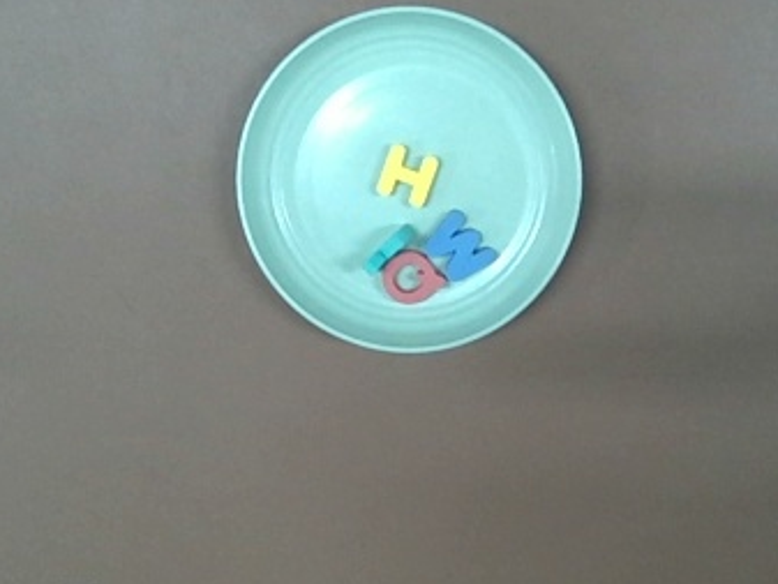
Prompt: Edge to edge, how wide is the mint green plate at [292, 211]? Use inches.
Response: It's about 7.9 inches across.

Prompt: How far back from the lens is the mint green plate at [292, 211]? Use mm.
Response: 539 millimetres or so.

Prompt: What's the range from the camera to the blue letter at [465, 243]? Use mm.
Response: It's 541 millimetres away.

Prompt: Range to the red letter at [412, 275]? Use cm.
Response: It's about 54.7 centimetres away.

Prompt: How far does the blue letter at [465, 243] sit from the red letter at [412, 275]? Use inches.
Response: ~1.5 inches

